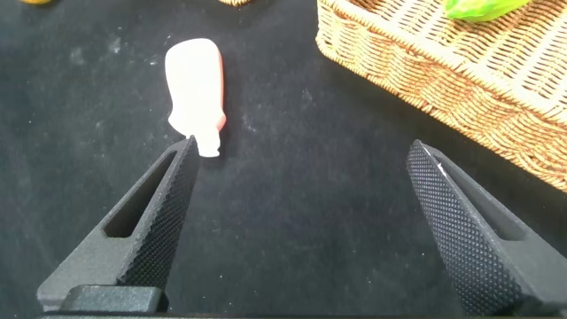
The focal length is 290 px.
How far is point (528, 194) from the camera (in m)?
0.21
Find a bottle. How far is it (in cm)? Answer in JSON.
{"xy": [193, 58], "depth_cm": 27.1}
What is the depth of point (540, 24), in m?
0.24
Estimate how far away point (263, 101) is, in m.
0.28
